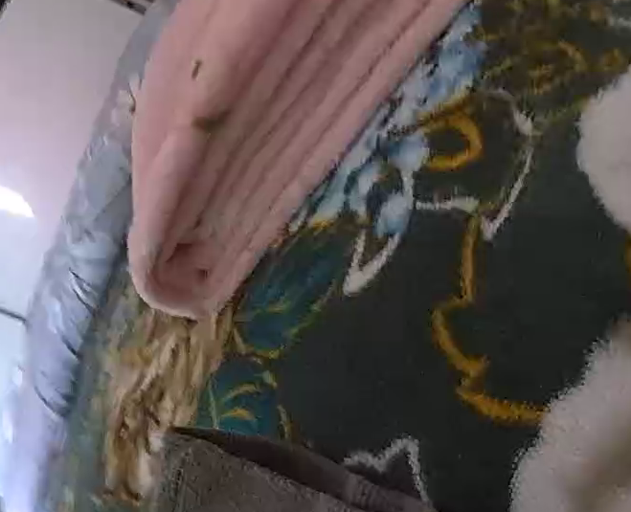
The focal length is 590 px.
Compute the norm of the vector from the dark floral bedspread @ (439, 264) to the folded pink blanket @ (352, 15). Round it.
11 centimetres
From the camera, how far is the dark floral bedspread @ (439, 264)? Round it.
15 centimetres
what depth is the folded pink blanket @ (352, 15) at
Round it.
20 centimetres
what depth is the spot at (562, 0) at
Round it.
15 centimetres
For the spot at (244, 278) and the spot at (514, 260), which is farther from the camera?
the spot at (244, 278)
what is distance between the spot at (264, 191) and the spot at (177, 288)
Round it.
6 centimetres
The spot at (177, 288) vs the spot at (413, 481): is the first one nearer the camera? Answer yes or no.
no
